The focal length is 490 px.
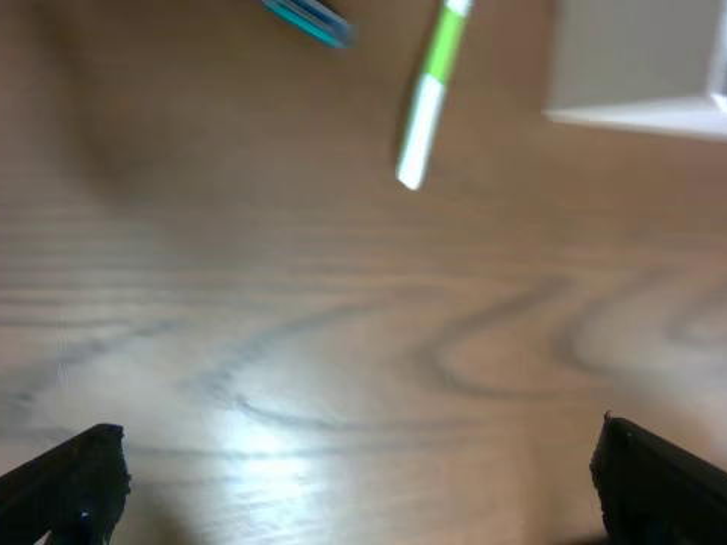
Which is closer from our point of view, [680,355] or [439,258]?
[439,258]

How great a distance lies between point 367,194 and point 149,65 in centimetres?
10.7

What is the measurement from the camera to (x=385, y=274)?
0.820ft

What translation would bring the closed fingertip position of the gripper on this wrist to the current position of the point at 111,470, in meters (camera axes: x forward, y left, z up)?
(-0.006, 0.043, -0.003)

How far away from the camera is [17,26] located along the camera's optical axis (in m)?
0.17

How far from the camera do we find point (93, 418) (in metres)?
0.22

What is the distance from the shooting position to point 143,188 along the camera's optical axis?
0.20 meters

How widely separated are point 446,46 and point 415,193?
6.9 cm

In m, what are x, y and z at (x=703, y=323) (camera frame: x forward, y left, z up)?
(0.342, -0.234, -0.035)

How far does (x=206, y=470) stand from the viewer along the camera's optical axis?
9.51 inches

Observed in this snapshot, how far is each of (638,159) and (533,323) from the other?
113mm

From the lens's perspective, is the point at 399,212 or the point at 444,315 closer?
the point at 399,212

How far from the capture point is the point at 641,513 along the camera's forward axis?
0.08 metres

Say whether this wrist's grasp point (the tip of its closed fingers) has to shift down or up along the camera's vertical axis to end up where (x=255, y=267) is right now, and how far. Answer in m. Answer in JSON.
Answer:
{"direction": "up", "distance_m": 0.036}

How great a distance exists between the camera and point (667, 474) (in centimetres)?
7.4

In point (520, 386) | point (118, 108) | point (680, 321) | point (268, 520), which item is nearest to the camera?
point (118, 108)

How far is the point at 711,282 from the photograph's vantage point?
0.34m

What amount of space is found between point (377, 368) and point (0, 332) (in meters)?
0.17

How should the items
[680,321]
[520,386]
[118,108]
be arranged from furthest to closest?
[680,321] > [520,386] > [118,108]

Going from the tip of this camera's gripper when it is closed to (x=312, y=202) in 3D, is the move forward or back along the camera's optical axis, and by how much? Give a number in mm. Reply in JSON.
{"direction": "forward", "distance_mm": 133}

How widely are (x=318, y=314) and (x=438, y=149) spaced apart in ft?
0.33

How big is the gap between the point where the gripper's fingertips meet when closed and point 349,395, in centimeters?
16.7

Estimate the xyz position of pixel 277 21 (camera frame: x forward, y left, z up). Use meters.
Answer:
(0.205, 0.036, 0.105)

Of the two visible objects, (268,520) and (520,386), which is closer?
(268,520)

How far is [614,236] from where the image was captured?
29.6 centimetres

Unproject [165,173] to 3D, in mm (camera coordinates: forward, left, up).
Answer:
(204, 83, 42)

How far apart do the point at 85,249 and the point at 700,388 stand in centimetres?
40.3
